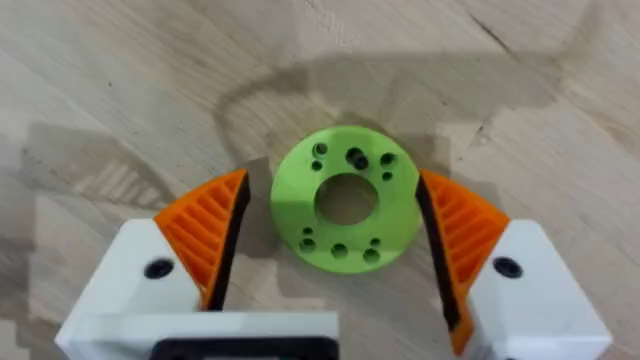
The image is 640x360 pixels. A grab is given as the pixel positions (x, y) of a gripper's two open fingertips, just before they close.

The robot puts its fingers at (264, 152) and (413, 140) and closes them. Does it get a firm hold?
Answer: No

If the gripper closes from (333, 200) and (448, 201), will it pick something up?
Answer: Yes

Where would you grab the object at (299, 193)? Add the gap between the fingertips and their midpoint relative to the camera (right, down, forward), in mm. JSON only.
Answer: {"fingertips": [[269, 201], [415, 192]], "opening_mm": 90, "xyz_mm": [11, 14, 225]}

